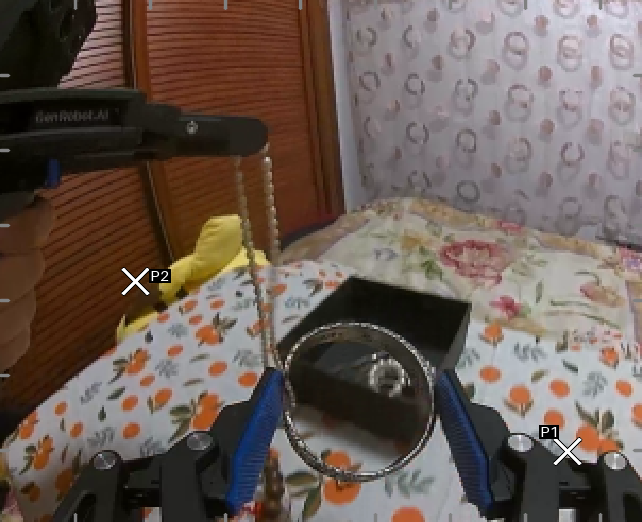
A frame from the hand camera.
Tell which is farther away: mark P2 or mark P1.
Mark P2.
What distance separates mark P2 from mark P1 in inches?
39.0in.
